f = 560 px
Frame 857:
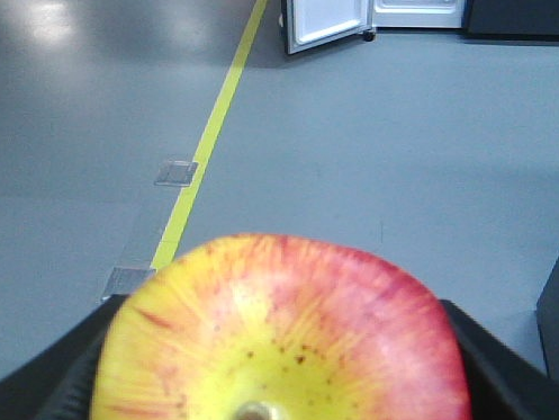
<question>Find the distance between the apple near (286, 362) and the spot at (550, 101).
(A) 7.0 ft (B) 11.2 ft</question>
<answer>A</answer>
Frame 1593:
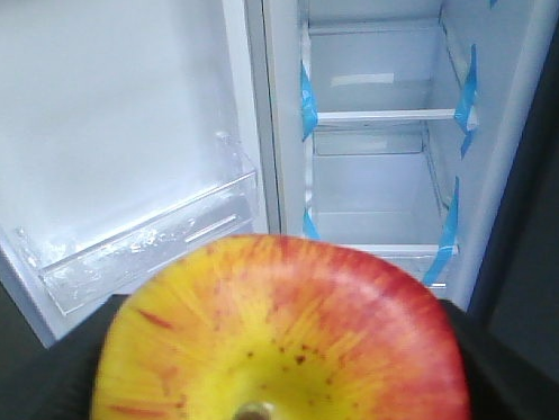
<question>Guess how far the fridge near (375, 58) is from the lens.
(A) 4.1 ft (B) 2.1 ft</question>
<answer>A</answer>
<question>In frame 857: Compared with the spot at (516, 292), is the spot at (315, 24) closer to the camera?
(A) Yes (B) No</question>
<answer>B</answer>
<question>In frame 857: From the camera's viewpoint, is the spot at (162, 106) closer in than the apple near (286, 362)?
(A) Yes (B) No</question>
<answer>B</answer>
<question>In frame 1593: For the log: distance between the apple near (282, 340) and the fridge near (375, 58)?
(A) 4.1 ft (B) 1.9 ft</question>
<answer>A</answer>
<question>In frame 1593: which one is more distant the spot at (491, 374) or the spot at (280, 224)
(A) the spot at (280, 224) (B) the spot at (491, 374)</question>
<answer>A</answer>
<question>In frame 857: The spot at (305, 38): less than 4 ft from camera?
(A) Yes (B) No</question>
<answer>B</answer>
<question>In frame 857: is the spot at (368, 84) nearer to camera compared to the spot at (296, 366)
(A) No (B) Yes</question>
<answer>A</answer>
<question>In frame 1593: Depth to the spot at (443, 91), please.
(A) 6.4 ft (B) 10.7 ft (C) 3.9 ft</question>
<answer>C</answer>
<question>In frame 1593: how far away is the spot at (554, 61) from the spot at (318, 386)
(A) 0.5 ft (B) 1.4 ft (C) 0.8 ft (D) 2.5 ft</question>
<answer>D</answer>
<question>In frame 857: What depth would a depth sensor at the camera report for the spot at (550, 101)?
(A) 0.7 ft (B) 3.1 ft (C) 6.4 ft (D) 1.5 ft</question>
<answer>C</answer>
